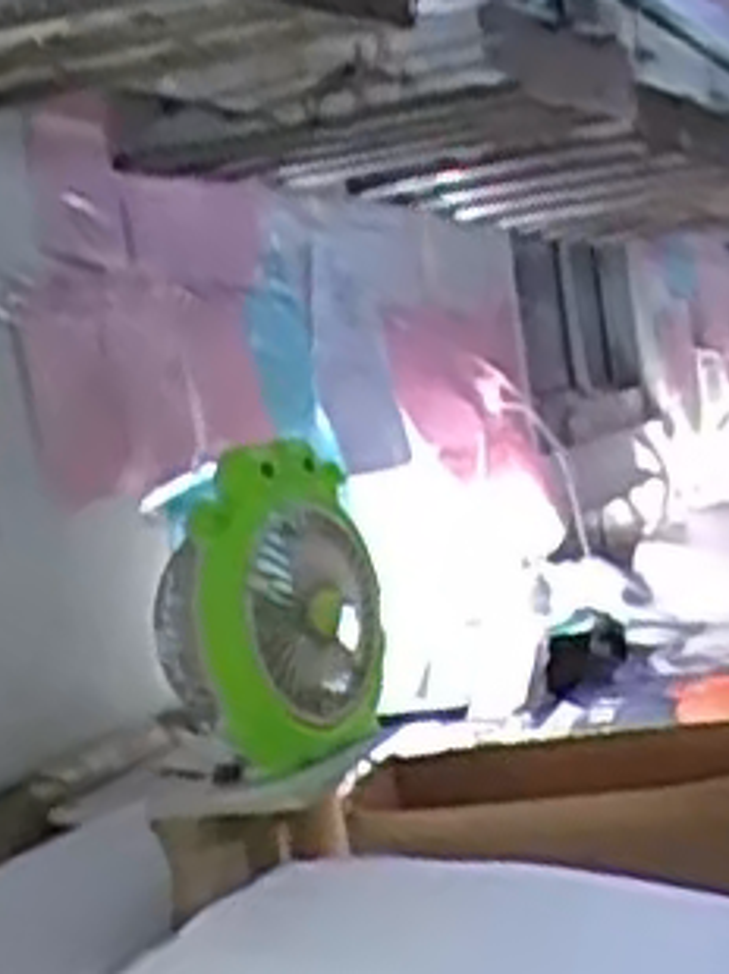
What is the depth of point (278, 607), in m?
1.557
